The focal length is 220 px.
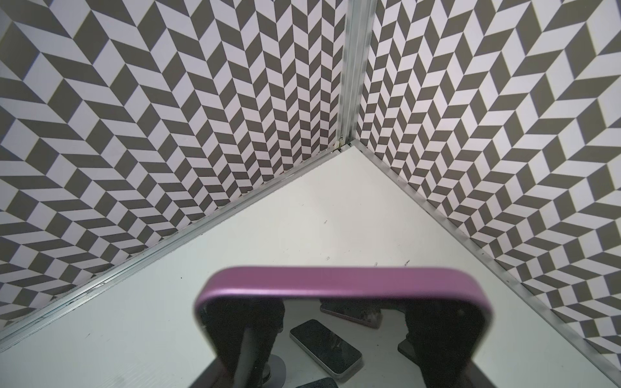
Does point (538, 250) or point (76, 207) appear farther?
point (538, 250)

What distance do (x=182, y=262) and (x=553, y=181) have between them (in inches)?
20.22

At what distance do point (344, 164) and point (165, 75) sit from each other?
30.2 cm

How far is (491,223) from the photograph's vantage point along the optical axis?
0.357 meters

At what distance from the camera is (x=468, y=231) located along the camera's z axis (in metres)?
0.401

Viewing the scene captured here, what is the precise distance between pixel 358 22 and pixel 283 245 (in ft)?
1.147

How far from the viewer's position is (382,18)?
33.6 centimetres

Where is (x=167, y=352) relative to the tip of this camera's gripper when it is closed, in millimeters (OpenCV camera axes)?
(-209, 113, 177)

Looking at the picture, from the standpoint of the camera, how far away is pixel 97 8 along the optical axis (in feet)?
0.626

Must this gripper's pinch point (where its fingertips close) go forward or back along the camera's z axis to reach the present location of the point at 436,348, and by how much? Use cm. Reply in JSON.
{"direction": "back", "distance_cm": 2.9}

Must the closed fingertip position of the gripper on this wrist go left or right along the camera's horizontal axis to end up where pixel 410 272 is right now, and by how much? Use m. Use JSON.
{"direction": "right", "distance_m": 0.019}

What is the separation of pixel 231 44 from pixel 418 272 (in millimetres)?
337

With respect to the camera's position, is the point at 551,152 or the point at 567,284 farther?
the point at 567,284

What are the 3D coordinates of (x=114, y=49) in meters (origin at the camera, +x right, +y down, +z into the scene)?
(-0.214, -0.148, 0.212)

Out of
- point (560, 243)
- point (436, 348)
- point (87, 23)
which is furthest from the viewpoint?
point (560, 243)

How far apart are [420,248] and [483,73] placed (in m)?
0.247

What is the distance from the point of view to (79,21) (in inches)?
7.44

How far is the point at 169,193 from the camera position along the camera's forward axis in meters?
0.344

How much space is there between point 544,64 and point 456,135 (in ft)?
0.385

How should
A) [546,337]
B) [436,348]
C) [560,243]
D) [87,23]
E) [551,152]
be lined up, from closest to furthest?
1. [436,348]
2. [87,23]
3. [551,152]
4. [560,243]
5. [546,337]

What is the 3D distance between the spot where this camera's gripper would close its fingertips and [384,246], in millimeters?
291

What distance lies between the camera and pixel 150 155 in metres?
0.292

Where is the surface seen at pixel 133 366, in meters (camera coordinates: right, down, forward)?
(-0.244, 0.173, 0.261)

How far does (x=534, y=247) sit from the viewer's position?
321mm

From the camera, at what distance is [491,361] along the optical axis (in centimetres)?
29.6

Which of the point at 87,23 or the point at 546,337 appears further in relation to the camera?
the point at 546,337

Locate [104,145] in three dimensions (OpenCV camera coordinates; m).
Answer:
(-0.269, -0.074, 0.254)
